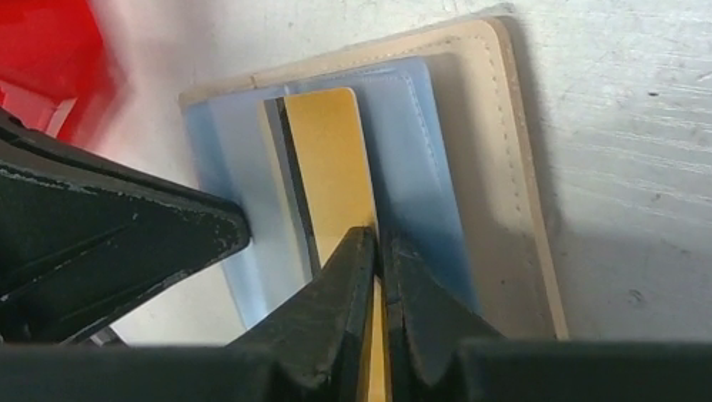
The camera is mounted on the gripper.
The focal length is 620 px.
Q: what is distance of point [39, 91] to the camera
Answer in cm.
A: 27.5 cm
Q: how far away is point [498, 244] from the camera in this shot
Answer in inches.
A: 5.4 in
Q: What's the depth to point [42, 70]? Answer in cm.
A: 27.9 cm
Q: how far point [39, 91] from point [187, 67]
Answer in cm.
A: 8.6 cm
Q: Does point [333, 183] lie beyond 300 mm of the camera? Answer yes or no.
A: No
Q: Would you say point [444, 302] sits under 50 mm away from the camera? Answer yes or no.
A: No
